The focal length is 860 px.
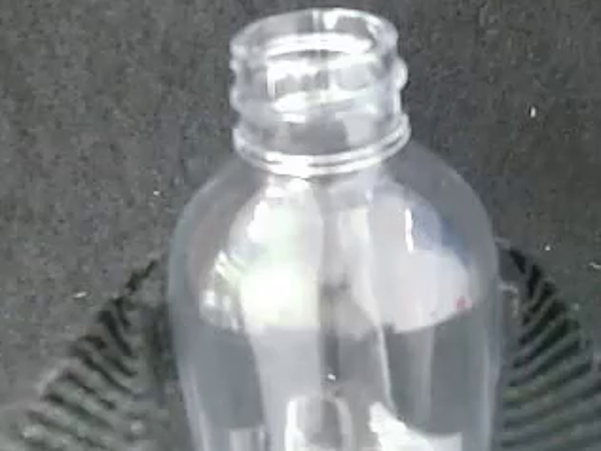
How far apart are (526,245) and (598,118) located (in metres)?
0.026

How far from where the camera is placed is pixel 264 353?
10.6 cm

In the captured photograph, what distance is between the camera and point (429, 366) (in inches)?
4.21

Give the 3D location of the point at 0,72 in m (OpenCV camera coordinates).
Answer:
(-0.053, -0.027, 0.155)

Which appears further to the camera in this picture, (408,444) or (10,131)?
(10,131)

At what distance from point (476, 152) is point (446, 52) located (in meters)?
0.019

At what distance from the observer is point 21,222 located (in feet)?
0.527

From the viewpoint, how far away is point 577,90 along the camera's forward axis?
0.147m

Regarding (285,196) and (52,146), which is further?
(52,146)

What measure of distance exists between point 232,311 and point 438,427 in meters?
0.030

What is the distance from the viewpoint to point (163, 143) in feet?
0.510

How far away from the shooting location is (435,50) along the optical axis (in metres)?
0.148

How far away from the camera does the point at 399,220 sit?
106mm

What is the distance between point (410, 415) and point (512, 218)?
5.7 cm

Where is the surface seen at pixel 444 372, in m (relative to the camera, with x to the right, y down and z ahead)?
(0.018, 0.018, 0.108)

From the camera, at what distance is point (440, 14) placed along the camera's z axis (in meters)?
0.146

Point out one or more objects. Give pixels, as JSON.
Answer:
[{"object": "clear bottle", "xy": [323, 194]}]

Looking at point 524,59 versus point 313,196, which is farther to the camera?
point 524,59
